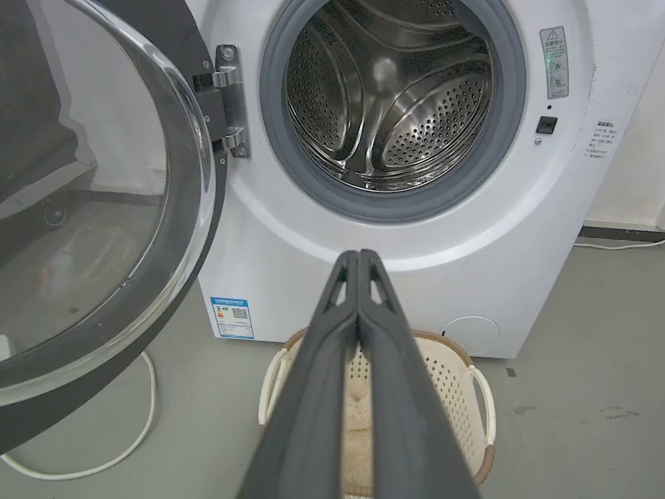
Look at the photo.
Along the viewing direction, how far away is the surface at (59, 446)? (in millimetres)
572 millimeters
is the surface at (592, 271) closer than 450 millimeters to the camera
No
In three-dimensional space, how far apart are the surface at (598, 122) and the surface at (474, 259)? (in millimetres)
247 millimeters
